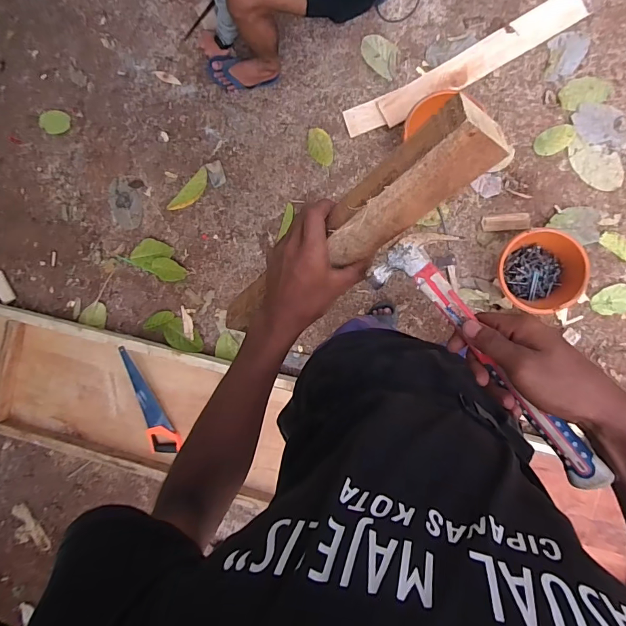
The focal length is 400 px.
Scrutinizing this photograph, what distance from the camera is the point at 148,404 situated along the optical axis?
1.560 m

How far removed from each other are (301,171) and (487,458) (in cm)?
125.3

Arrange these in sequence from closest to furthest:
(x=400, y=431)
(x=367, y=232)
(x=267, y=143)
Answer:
(x=400, y=431) < (x=367, y=232) < (x=267, y=143)

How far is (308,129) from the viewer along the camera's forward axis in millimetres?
1388

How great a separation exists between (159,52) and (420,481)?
173.2 centimetres

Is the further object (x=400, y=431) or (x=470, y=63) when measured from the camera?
(x=470, y=63)

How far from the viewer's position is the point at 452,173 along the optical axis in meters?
0.327

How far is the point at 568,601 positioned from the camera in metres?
0.213

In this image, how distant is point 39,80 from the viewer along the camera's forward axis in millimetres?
1539

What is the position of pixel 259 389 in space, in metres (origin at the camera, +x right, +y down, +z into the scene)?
(-0.057, 0.082, 0.440)

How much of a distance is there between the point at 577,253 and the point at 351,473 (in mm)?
1169

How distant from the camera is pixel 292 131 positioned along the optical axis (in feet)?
4.594

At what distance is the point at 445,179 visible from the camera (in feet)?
1.092

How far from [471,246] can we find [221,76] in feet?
3.429

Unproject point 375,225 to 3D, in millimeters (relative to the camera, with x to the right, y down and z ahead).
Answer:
(62, -86, 386)

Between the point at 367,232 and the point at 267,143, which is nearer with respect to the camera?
the point at 367,232

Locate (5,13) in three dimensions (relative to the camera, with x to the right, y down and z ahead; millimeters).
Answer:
(-1204, -1175, 1529)

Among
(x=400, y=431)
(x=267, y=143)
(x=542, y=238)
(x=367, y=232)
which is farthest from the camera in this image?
(x=267, y=143)

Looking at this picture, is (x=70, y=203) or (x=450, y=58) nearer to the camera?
(x=450, y=58)

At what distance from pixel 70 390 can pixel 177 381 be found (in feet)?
1.442

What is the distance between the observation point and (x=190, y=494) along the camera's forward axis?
0.421m

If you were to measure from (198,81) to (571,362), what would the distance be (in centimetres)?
156.8

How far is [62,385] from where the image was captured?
1571 millimetres
